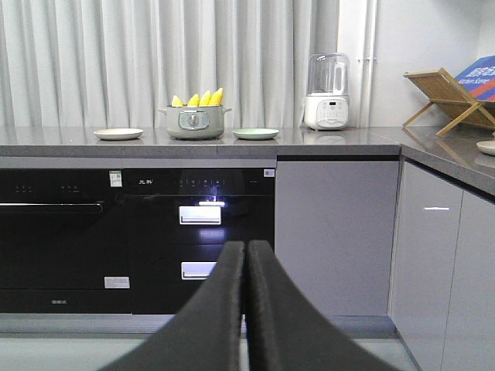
**Longest visible extent of the white blender? Roughly is fine.**
I'd say 0.4 m.

**Give the 3D distance separating the cream plate near x=253, y=134 and the pot near x=186, y=123. Roughly is fine.**
Straight line: 0.3 m.

**I'm wondering whether the pot is less wide than 0.068 m. Yes or no?**
no

**Compare the depth of the pot and the white blender; which is closer to the camera?**
It's the pot.

